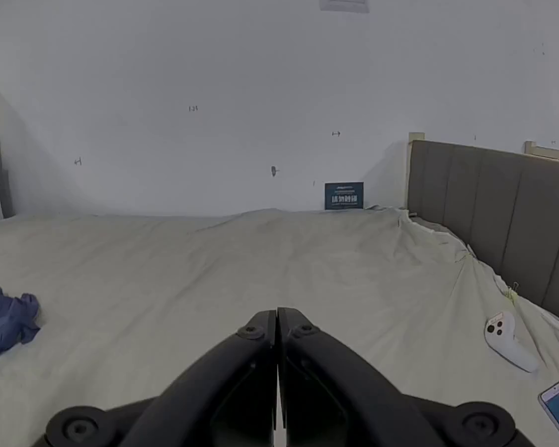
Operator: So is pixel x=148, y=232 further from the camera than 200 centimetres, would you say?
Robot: no
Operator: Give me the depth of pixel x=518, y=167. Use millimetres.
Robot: 474 millimetres
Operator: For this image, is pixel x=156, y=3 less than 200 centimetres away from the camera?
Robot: yes
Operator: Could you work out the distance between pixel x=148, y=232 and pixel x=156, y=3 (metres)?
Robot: 1.012 metres
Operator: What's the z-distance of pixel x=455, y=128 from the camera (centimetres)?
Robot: 112.9 centimetres
